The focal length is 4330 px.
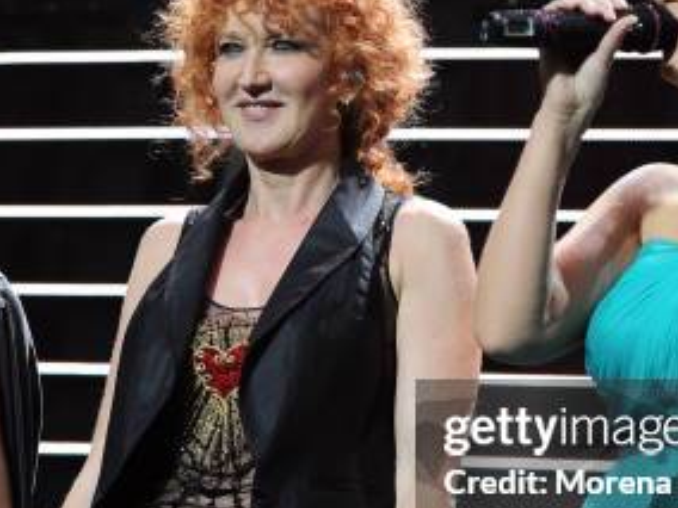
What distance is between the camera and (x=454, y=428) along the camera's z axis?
16.1 feet

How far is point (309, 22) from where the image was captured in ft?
17.3

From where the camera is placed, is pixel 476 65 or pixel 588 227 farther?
pixel 476 65

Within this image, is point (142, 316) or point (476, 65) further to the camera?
point (476, 65)

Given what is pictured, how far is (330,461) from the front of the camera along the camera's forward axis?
485 centimetres

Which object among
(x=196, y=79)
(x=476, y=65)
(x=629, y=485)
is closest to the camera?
(x=629, y=485)

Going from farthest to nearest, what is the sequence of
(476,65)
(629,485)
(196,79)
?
(476,65) > (196,79) > (629,485)

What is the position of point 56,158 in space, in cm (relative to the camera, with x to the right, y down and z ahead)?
(-56, -19, 862)

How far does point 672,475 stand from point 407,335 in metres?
0.63

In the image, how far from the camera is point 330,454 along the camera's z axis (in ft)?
15.9

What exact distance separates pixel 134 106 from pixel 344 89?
3.29 meters

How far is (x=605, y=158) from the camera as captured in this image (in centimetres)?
797

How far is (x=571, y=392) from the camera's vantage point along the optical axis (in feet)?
22.2

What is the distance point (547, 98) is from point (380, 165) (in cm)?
79

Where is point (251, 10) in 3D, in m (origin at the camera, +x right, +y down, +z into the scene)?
(-0.11, -0.30, 5.30)

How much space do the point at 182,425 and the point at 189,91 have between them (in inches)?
28.9

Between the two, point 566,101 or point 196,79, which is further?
point 196,79

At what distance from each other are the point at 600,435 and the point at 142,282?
674mm

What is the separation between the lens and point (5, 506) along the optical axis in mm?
5731

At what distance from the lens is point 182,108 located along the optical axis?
5.69 m

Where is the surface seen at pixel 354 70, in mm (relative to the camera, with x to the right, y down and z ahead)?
(19, -226, 5327)

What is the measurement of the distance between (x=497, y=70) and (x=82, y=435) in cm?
106

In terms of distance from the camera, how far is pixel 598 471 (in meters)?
4.71
